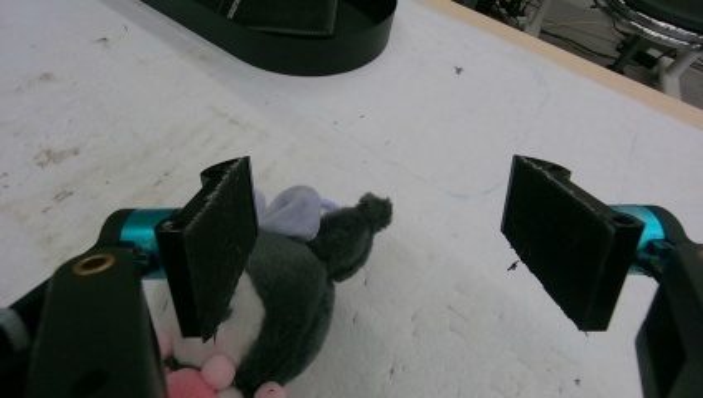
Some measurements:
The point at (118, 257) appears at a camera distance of seven centimetres.
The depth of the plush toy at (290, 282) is fourteen centimetres.
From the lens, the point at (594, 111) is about twenty-nine centimetres away.
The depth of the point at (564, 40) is one hundred sixty-nine centimetres.
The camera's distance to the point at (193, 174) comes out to twenty centimetres.
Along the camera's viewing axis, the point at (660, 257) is eight centimetres out.
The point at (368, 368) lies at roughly sixteen centimetres from the camera.
